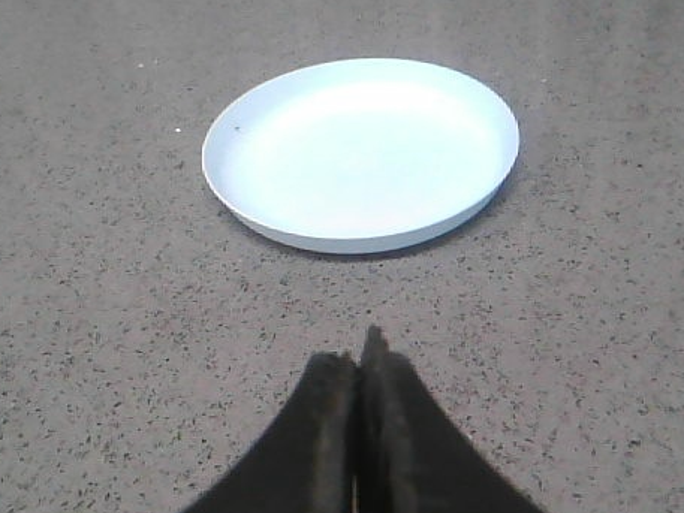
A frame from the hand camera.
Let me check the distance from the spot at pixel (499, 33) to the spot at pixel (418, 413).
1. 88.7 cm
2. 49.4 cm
2
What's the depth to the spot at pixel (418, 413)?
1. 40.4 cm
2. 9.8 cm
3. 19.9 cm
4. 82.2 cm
2
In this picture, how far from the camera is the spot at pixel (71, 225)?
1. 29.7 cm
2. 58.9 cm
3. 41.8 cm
3
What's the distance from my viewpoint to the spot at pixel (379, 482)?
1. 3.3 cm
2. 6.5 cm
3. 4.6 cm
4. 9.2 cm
4
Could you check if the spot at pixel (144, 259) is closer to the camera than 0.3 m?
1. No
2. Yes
1
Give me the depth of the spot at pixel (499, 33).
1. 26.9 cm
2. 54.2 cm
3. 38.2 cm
2
